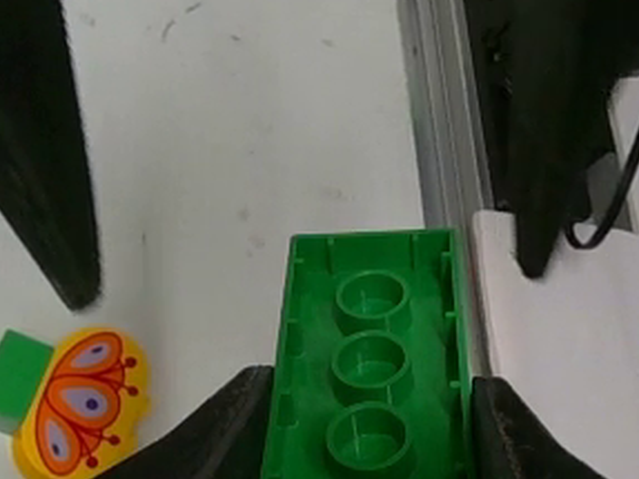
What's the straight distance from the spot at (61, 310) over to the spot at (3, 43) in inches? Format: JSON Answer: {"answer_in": 11.0}
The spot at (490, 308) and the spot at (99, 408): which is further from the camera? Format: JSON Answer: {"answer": "spot at (490, 308)"}
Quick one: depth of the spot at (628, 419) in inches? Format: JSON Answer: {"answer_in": 19.7}
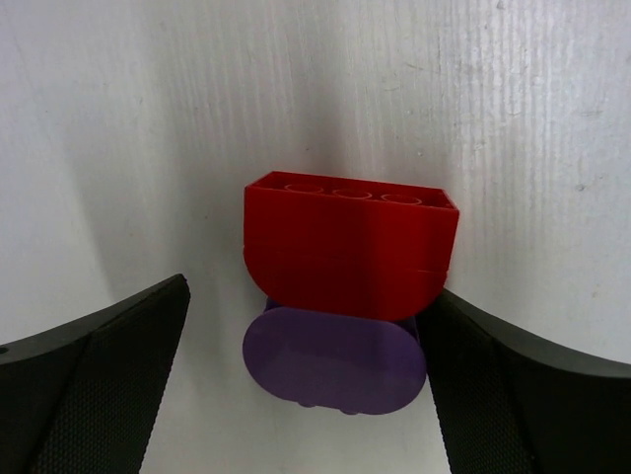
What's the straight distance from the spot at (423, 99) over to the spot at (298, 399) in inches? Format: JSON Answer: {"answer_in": 4.4}
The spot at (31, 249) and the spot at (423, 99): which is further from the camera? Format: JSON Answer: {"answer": "spot at (31, 249)"}
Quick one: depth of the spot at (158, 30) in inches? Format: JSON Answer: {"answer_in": 5.3}
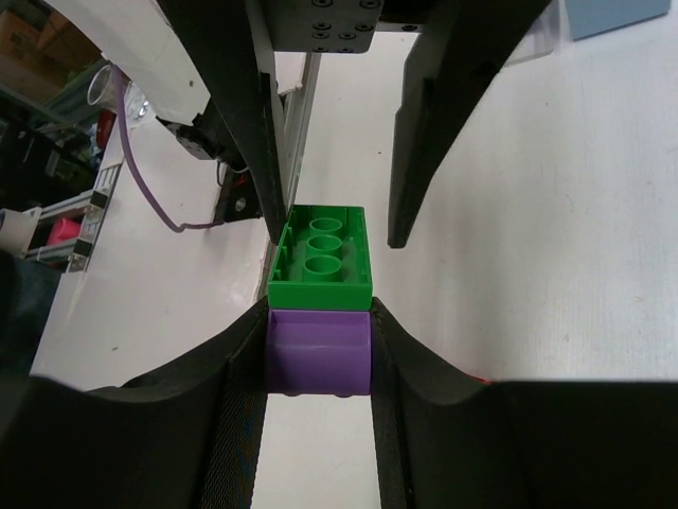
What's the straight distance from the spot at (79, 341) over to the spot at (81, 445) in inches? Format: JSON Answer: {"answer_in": 32.8}
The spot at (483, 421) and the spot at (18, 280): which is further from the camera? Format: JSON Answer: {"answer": "spot at (18, 280)"}
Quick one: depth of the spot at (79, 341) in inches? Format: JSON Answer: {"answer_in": 29.0}
